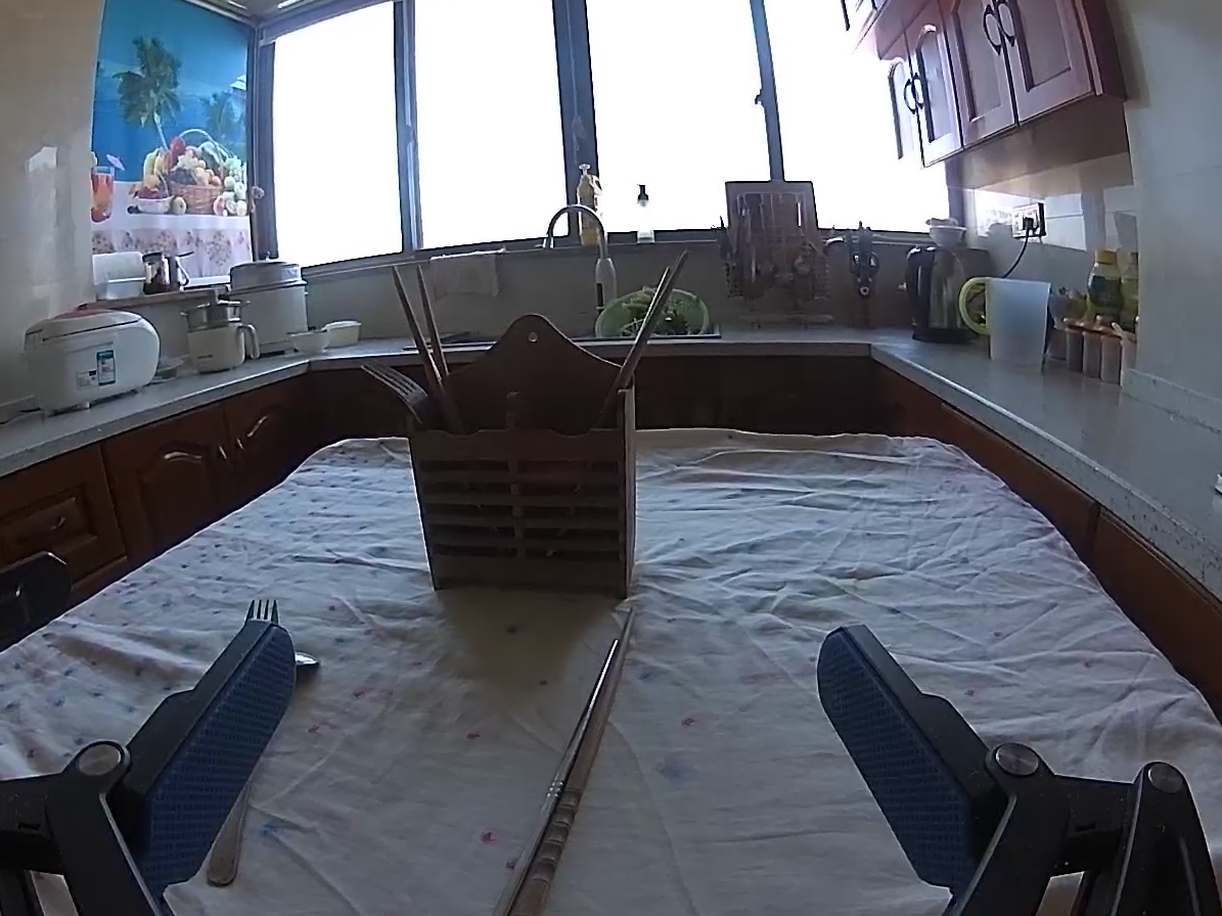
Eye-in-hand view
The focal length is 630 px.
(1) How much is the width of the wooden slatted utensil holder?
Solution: 15.0 centimeters
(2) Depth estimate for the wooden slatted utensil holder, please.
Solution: 41.4 centimeters
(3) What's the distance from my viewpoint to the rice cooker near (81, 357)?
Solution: 110.5 centimeters
